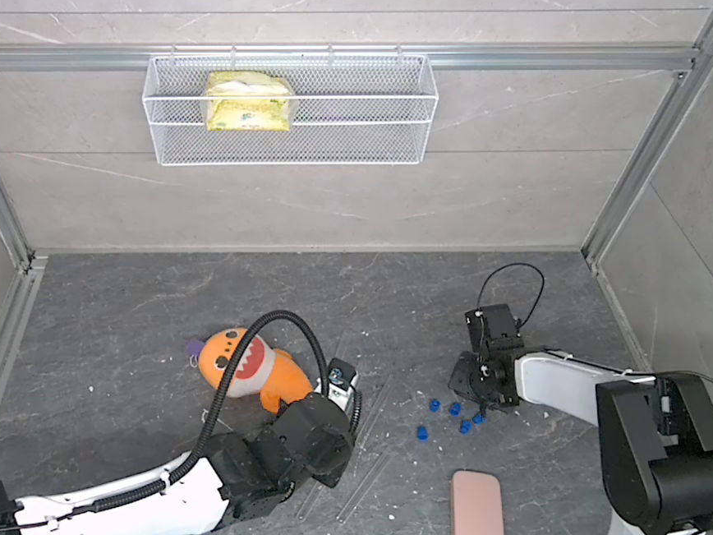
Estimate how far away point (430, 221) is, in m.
1.21
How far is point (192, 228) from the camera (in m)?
1.25
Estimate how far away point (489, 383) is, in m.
0.78
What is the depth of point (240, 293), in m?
1.17
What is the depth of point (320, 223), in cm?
121.8
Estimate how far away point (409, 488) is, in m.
0.92
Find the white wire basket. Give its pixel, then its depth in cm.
(258, 109), 87.5 cm
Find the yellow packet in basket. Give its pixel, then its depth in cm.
(262, 108), 88.0 cm
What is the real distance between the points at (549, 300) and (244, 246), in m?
0.62
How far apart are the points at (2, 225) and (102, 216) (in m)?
0.19
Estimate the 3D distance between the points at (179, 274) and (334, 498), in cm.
53.7
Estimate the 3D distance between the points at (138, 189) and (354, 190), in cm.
41.7
